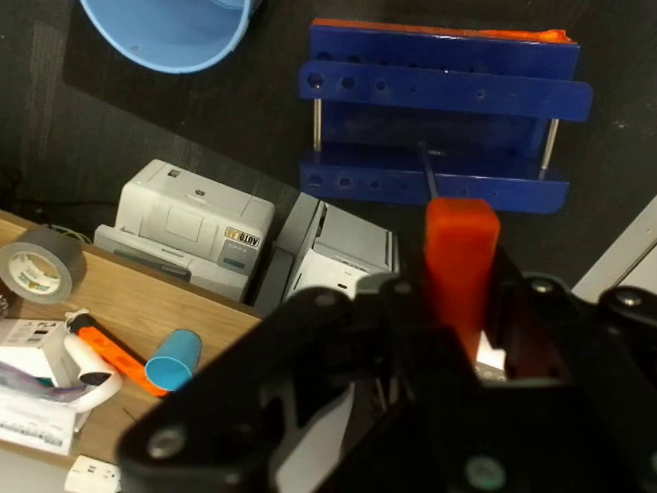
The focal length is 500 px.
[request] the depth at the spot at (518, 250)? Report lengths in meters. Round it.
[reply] about 0.46 meters
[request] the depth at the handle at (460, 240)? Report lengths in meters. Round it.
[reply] about 0.13 meters
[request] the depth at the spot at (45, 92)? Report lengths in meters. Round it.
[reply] about 1.40 meters
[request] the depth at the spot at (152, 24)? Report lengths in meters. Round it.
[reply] about 0.31 meters
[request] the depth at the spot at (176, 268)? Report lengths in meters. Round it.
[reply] about 1.40 meters
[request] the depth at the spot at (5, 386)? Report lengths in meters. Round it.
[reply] about 0.91 meters
